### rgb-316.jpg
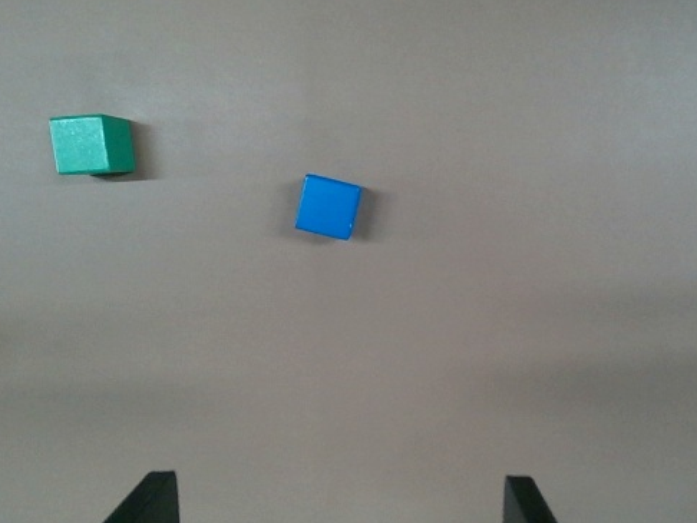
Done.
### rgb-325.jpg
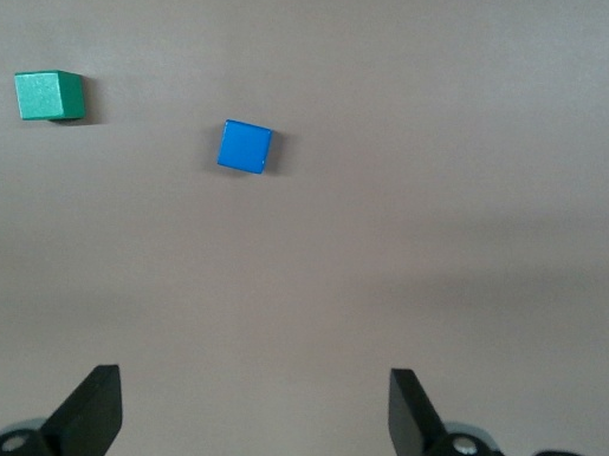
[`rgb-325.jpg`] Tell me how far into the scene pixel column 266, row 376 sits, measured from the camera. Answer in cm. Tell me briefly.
Pixel column 266, row 376 lies at roughly 59.3 centimeters from the camera.
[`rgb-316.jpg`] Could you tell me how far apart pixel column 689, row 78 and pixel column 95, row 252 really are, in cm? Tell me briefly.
Measured in 3D, the distance from pixel column 689, row 78 to pixel column 95, row 252 is 59.2 centimeters.
